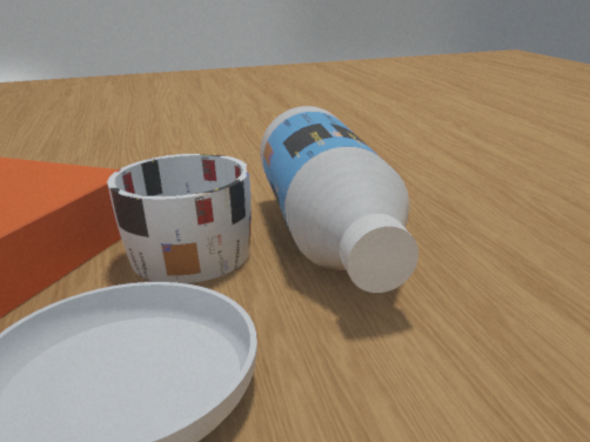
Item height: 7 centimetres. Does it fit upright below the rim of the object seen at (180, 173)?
No
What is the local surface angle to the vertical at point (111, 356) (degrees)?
90
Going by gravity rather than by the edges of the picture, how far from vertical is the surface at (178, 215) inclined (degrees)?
1
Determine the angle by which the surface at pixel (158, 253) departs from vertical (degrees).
5
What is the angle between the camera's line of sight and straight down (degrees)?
66
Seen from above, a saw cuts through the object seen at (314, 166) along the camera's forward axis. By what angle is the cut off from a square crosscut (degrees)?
79
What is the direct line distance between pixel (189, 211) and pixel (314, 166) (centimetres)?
6
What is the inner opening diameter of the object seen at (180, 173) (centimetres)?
6
